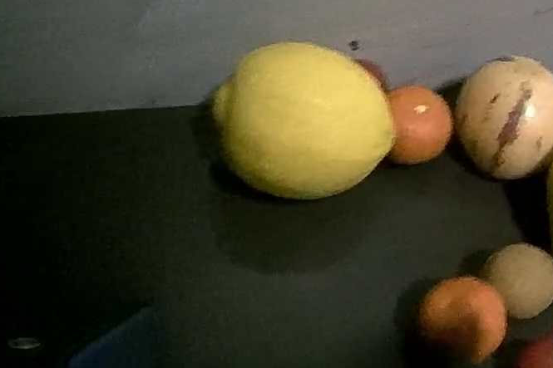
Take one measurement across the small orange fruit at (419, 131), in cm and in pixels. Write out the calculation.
Physical size ≈ 3.2 cm
Edge pixels: (419, 85), (420, 163)
Size in the image = √((420 - 419)² + (163 - 85)²) = 78 px
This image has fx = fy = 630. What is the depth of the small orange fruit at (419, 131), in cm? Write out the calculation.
Distance = focal length · physical size / size in the image = 630 · 3.2 / 78 = 25.8 cm
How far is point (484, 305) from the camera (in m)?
0.210
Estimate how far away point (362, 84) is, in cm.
23.0
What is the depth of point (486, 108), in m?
0.256
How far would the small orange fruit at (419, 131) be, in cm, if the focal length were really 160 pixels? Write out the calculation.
Distance = focal length · physical size / size in the image = 160 · 3.2 / 78 = 6.6 cm
